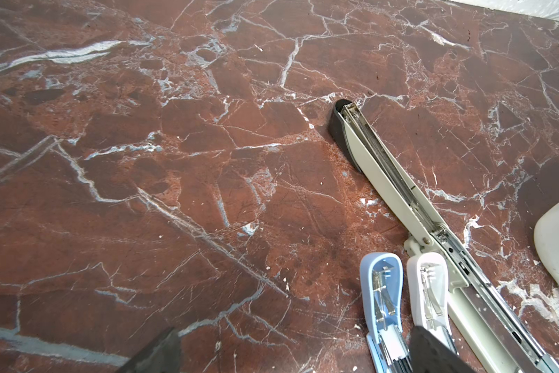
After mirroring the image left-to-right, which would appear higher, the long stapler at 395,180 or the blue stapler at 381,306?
the long stapler
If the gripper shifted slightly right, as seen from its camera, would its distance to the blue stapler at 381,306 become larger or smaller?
smaller
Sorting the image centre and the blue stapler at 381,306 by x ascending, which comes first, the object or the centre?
the centre
